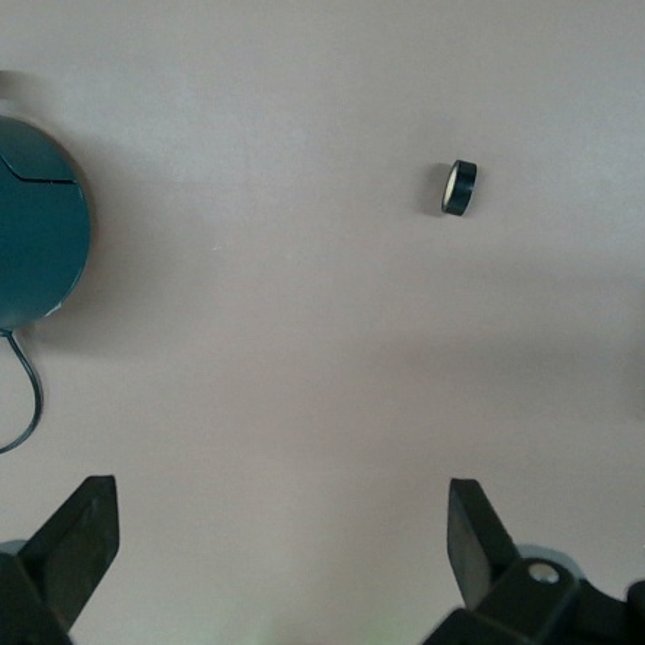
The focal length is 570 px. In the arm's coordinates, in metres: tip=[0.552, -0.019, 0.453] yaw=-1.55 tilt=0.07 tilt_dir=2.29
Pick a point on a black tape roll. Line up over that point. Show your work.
Black tape roll: at (461, 183)
Where the gripper would land: (330, 304)
Offset right in the picture ≈ 0.131 m
Offset up in the picture ≈ 0.122 m
Picture right, in the arm's axes = (cos(yaw), sin(yaw)) = (cos(-1.55), sin(-1.55)) = (0.021, -1.000)
Picture up, in the arm's axes = (-sin(yaw), cos(yaw)) = (1.000, 0.021)
Move = offset right × picture right + offset up × picture up = 0.131 × (0.021, -1.000) + 0.122 × (1.000, 0.021) = (0.125, -0.128) m
Target = tip + move = (0.552, -0.019) + (0.125, -0.128) = (0.677, -0.147) m
Distance to move = √(0.125² + (-0.128)²) = 0.179 m
Lined up before the move (within 0.02 m)? 0.179 ≥ 0.02, so no
